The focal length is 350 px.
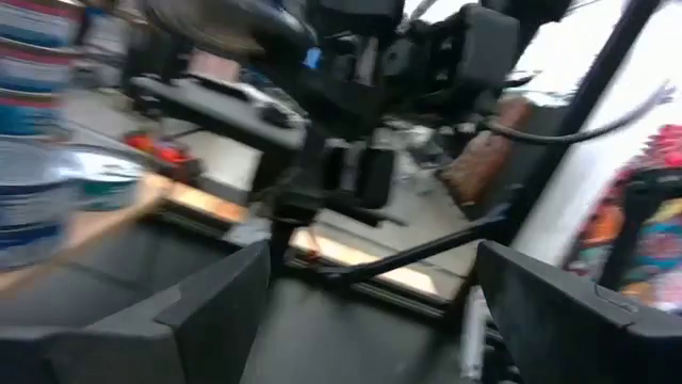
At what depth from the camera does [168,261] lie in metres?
0.52

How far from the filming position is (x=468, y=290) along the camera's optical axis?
629 mm

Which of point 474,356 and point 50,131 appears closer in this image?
point 50,131

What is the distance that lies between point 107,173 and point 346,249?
1.644ft

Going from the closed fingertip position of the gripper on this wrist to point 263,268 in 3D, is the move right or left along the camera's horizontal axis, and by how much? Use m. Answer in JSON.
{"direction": "left", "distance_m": 0.033}

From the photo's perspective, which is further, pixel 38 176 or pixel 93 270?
pixel 93 270

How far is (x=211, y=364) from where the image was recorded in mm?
70

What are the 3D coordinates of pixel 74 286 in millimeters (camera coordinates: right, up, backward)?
(-329, -111, -416)

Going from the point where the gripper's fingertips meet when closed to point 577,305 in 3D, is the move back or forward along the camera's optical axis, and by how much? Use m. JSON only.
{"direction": "back", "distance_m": 0.043}

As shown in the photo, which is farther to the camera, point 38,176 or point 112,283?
point 112,283

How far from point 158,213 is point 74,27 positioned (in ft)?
1.16

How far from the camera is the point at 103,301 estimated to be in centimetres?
41.4

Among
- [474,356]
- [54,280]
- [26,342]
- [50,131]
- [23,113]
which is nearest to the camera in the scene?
[26,342]

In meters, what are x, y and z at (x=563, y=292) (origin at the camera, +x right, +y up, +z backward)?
(0.045, -0.020, -0.070)

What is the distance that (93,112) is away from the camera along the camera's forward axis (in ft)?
9.79

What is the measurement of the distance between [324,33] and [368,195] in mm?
106

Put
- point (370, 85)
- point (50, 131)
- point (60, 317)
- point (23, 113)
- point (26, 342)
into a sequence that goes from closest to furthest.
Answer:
point (26, 342)
point (370, 85)
point (23, 113)
point (50, 131)
point (60, 317)

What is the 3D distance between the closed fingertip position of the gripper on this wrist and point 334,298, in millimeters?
513

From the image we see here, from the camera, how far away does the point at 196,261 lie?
1.787 feet

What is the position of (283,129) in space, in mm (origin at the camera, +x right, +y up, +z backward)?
(-168, 183, -965)

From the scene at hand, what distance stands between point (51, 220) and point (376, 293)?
0.51 metres

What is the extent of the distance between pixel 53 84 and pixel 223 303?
1.153 feet

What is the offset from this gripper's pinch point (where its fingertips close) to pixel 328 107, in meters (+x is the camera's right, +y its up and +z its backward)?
(-0.019, 0.073, -0.101)

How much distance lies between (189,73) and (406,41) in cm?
98.5

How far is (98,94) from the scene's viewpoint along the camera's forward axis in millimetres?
3443

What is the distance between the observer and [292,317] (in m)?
0.52

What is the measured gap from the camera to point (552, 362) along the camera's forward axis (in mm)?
74
